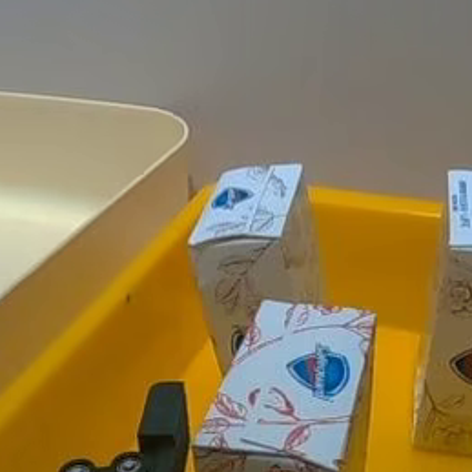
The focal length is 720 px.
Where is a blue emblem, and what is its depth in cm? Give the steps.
Pixel: (323, 370)
Endpoints: (303, 356), (344, 387)
Size in pixels = √((344 - 303)² + (387 - 356)²) = 51 px
True size ≈ 1.4 cm
Depth = focal length · true size / size in pixels = 720 · 1.4 / 51 = 19.8 cm
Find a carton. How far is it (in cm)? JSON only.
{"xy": [279, 445], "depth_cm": 16.4}
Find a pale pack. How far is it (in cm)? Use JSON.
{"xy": [250, 243], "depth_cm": 24.7}
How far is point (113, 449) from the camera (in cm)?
28.9
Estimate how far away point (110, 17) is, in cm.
41.8
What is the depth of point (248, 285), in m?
0.255
